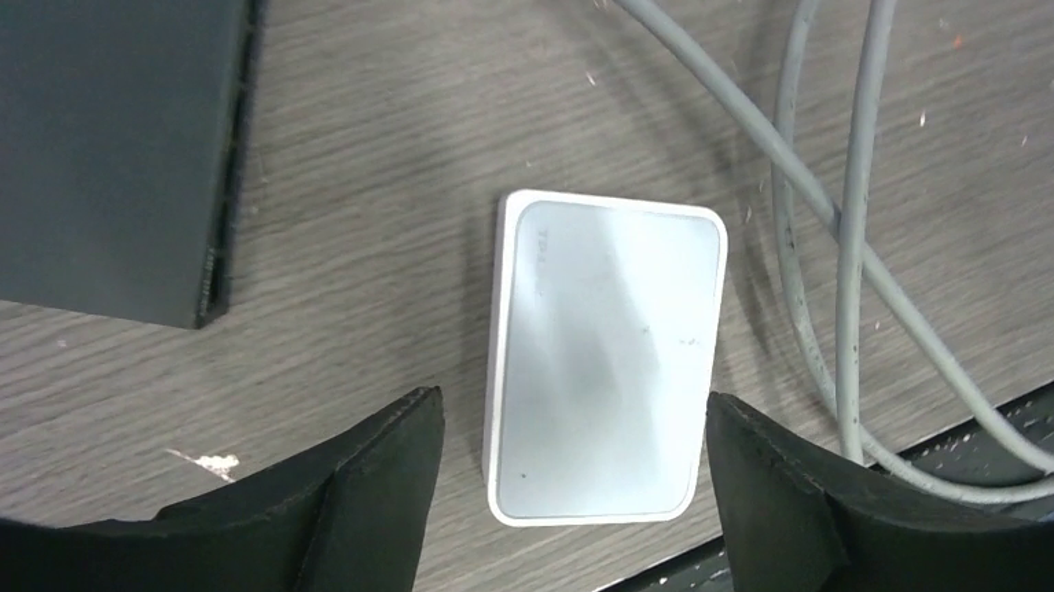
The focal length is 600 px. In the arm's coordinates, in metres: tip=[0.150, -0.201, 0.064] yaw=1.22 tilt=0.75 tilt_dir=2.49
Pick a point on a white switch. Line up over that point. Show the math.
White switch: at (606, 357)
Where the gripper would land: (547, 377)
Gap right in the image ≈ 0.018 m
Gap up in the image ≈ 0.006 m
Image right, in the arm's axes = (cos(yaw), sin(yaw)) = (cos(1.22), sin(1.22)) = (0.344, 0.939)
Image up, in the arm's axes = (-sin(yaw), cos(yaw)) = (-0.939, 0.344)
Move = gap right × image right + gap up × image up = 0.018 × (0.344, 0.939) + 0.006 × (-0.939, 0.344) = (0.001, 0.019) m
New position = tip + move = (0.150, -0.201) + (0.001, 0.019) = (0.151, -0.182) m
Length of the move = √(0.001² + 0.019²) = 0.019 m
Already lined up (within 0.02 m)? 0.019 < 0.02, so yes
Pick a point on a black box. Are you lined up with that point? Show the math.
Black box: at (110, 153)
Where the gripper would land: (547, 377)
Gap right in the image ≈ -0.105 m
Gap up in the image ≈ 0.062 m
Image right, in the arm's axes = (cos(yaw), sin(yaw)) = (cos(1.22), sin(1.22)) = (0.344, 0.939)
Image up, in the arm's axes = (-sin(yaw), cos(yaw)) = (-0.939, 0.344)
Move = gap right × image right + gap up × image up = -0.105 × (0.344, 0.939) + 0.062 × (-0.939, 0.344) = (-0.094, -0.077) m
New position = tip + move = (0.150, -0.201) + (-0.094, -0.077) = (0.056, -0.278) m
Length of the move = √((-0.094)² + (-0.077)²) = 0.122 m
Lined up (within 0.02 m)? 0.122 ≥ 0.02, so no
